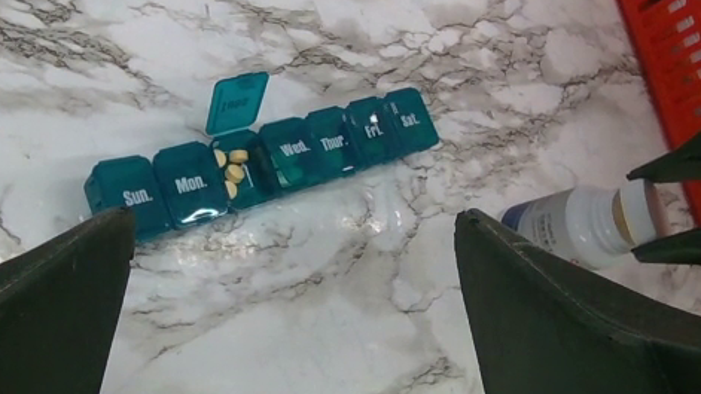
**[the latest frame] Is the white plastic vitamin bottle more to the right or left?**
right

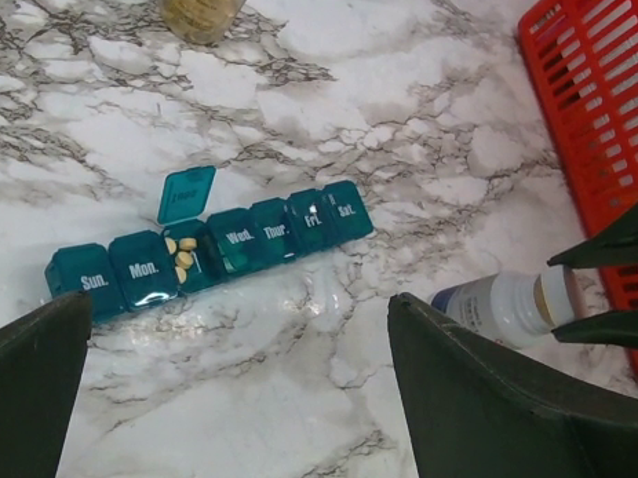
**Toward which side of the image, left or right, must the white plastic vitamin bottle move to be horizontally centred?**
left

